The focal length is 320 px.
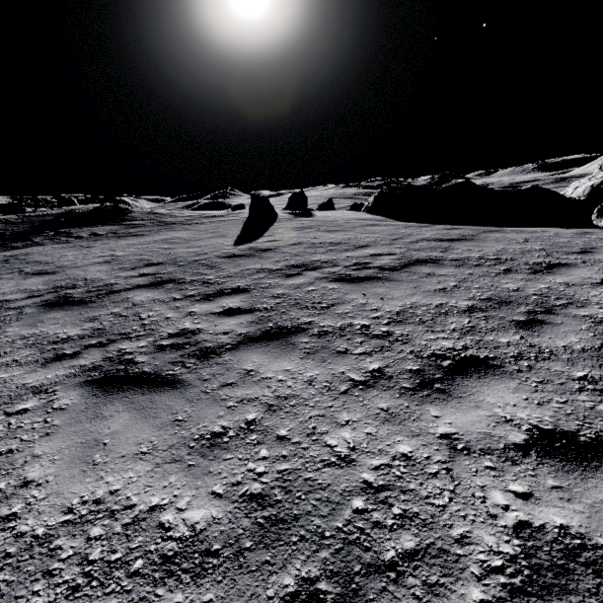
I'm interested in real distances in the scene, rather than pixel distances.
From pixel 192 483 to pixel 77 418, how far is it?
1518 millimetres

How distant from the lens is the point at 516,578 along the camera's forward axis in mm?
1501

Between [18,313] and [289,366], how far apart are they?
5.89m

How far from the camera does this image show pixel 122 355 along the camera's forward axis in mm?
3945

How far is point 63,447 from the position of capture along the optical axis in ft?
8.34

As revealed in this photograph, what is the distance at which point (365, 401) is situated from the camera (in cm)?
275

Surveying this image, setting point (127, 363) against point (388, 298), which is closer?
point (127, 363)

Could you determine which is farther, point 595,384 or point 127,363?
point 127,363

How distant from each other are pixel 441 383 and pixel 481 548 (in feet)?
4.62

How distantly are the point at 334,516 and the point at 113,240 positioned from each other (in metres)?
15.5

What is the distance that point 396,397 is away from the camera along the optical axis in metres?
2.77

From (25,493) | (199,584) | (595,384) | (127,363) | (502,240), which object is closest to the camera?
(199,584)

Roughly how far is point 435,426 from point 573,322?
8.62 feet

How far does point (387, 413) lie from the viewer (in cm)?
259

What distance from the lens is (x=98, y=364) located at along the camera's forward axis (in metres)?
3.79

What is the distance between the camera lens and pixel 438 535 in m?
1.70

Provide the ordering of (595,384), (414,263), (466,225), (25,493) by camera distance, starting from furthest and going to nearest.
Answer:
(466,225) > (414,263) > (595,384) > (25,493)

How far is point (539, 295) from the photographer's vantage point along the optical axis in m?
4.54

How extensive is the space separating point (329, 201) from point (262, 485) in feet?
108

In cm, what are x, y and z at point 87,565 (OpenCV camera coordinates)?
(-116, 143, 170)

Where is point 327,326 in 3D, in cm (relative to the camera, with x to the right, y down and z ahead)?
(34, 33, 422)

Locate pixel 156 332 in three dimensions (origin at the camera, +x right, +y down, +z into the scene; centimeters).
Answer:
(-210, 44, 453)

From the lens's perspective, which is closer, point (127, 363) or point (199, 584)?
point (199, 584)
